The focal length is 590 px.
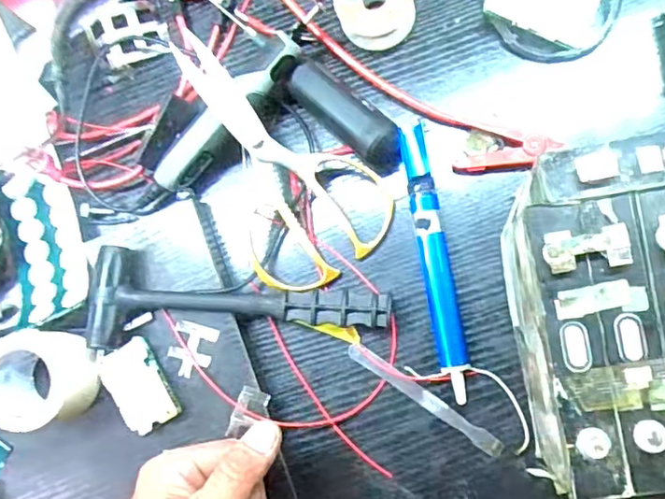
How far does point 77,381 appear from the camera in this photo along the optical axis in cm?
41.3

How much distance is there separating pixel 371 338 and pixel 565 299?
0.159 m

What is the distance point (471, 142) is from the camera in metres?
0.411

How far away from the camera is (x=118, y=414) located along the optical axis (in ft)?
1.387

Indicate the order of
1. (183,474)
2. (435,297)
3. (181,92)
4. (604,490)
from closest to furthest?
1. (604,490)
2. (183,474)
3. (435,297)
4. (181,92)

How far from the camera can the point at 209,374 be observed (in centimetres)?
41.8

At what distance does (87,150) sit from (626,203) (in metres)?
0.377

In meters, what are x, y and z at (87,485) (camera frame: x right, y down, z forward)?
(-0.170, 0.165, 0.429)

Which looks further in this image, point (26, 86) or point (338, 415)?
point (26, 86)

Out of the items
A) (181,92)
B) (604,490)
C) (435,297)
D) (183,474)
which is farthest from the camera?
(181,92)

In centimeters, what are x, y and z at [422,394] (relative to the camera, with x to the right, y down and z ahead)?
(6.1, 9.9, 40.0)

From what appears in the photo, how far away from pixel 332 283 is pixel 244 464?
13.3cm

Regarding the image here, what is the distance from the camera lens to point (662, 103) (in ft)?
1.316

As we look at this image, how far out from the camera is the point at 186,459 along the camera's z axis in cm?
35.8

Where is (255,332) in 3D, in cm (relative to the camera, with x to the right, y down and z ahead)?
(-5.6, 6.0, 43.9)

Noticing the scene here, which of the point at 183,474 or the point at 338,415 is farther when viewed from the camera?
the point at 338,415

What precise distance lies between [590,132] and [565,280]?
0.155m

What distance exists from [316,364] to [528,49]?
26.6 cm

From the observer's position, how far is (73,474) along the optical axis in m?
0.427

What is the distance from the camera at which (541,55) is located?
1.333 feet

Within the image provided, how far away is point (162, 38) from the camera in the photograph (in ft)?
1.543

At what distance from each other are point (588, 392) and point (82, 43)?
428 mm

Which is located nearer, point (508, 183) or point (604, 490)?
point (604, 490)
